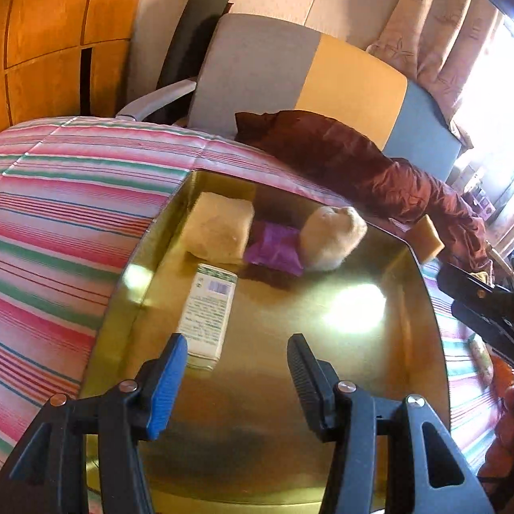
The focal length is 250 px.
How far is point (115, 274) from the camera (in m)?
0.20
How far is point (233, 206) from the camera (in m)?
0.23
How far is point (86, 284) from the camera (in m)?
0.19
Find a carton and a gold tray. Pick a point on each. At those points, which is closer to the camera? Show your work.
Carton: pixel (208, 314), depth ≈ 16.3 cm
Gold tray: pixel (382, 378), depth ≈ 19.3 cm
Compare the depths: 16.3 < 19.3
Closer to the camera: carton
